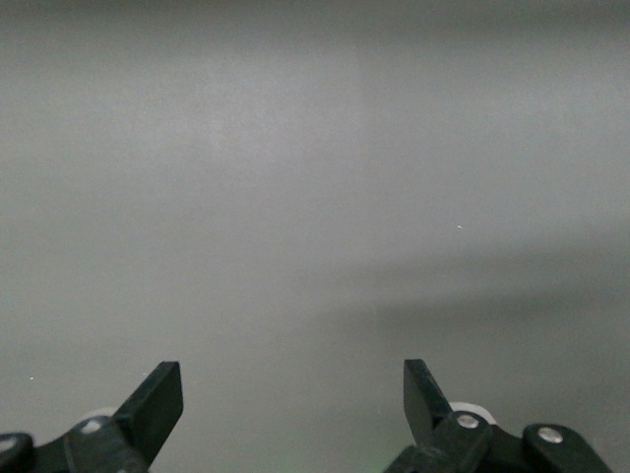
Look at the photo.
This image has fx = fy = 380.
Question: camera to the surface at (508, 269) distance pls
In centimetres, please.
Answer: 58.0 centimetres

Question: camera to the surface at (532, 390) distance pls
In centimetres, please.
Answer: 61.2 centimetres

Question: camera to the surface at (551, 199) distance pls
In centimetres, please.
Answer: 56.3 centimetres

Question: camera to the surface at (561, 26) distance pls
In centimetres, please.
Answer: 52.5 centimetres

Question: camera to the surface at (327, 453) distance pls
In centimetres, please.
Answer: 63.2 centimetres

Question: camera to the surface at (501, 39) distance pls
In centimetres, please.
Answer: 52.8 centimetres

